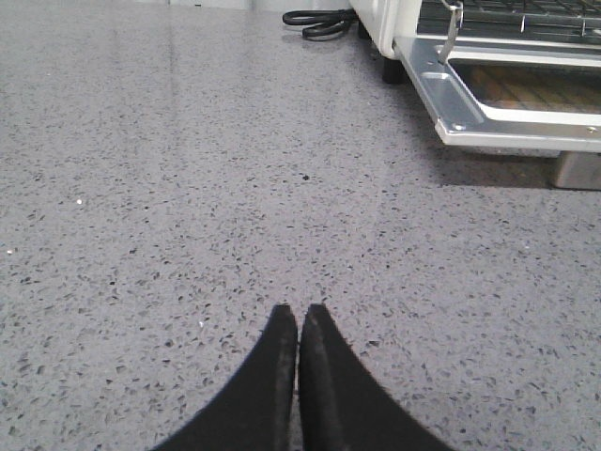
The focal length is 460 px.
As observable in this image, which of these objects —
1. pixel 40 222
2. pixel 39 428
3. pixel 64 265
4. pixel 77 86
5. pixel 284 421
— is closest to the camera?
pixel 284 421

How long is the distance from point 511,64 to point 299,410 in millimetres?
336

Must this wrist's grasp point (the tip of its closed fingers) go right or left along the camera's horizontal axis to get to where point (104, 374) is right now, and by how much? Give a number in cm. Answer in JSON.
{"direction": "left", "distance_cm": 6.4}

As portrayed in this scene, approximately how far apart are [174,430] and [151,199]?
12.5 cm

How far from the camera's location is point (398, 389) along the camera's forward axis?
15.5 cm

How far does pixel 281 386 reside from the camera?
7.6 centimetres

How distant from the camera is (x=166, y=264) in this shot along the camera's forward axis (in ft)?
0.648

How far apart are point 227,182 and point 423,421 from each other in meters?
0.155

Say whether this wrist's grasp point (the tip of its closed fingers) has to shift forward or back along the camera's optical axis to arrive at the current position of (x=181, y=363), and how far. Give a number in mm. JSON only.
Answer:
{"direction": "forward", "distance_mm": 42}

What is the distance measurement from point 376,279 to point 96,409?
0.113 meters

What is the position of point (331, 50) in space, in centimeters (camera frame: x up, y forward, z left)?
(15.8, 46.9, -3.0)

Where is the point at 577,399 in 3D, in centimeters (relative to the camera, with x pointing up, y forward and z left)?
(-6.4, 15.6, -9.2)

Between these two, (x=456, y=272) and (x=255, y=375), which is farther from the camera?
(x=456, y=272)

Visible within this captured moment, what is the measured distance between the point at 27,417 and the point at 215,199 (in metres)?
0.125

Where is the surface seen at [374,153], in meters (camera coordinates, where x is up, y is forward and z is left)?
(0.034, 0.292, -0.046)

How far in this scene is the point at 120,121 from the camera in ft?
1.006

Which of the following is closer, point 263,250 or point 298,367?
point 298,367

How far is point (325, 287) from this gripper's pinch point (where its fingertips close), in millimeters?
76

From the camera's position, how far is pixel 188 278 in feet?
0.627

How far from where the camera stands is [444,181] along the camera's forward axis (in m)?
0.267

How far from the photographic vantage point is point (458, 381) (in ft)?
0.522

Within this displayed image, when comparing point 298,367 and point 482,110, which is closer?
point 298,367

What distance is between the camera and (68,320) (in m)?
0.170

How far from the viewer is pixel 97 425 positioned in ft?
0.457

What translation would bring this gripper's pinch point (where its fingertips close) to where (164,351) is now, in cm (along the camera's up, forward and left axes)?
(-1.7, 4.5, 4.7)

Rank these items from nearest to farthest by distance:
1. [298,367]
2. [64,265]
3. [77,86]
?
[298,367]
[64,265]
[77,86]

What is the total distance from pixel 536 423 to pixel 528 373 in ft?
0.062
